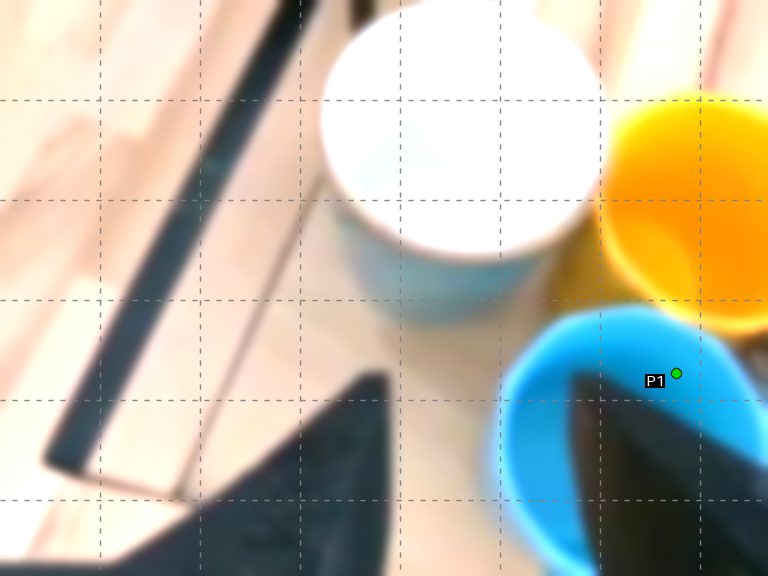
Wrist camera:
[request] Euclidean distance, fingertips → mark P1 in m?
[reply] 0.183 meters
